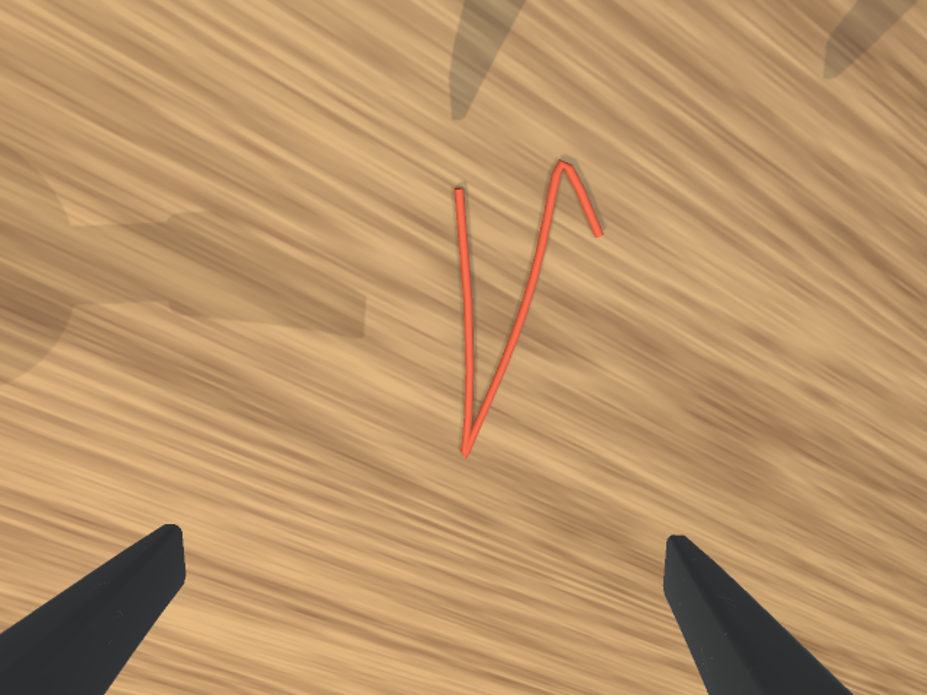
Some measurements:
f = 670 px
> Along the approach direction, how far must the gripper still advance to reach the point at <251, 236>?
0.103 metres
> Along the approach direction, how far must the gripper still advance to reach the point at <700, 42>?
0.116 metres
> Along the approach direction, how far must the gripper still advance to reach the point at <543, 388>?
0.130 metres
